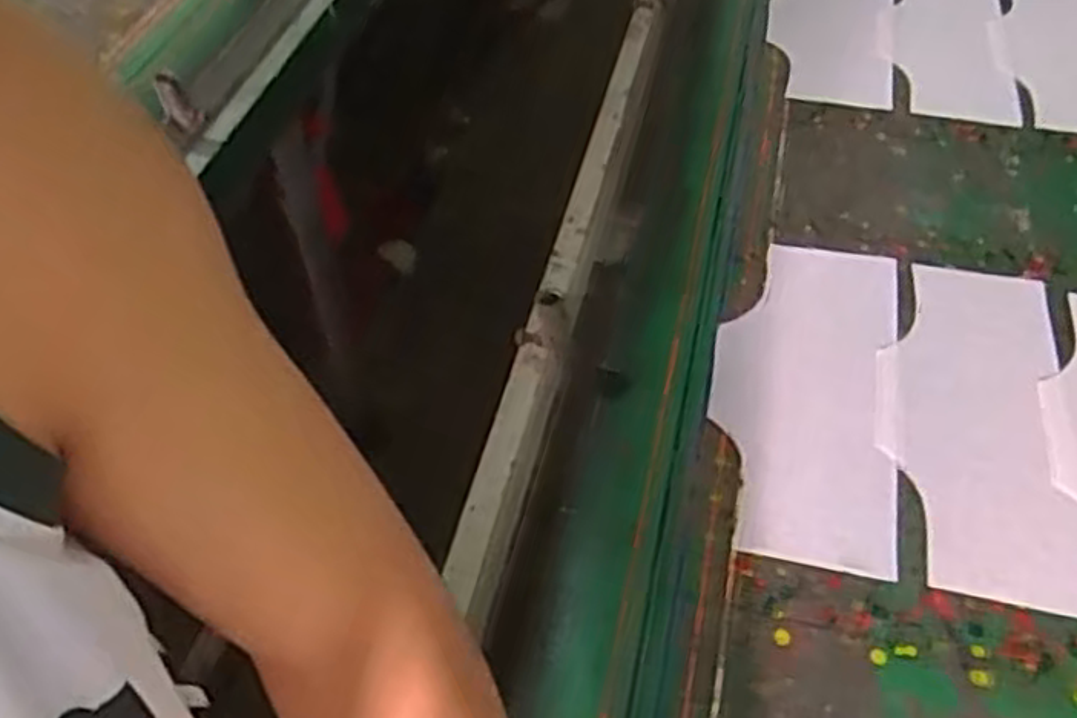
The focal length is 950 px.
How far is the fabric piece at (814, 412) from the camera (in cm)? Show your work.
Endpoints: (803, 247), (801, 563)
Physical span ≈ 23.7 cm
Apparent span = √((803 − 801)² + (563 − 247)²) = 316 px
Distance from the camera = focal length × physical span ÷ apparent span = 950 × 23.7 ÷ 316 = 71.2 cm
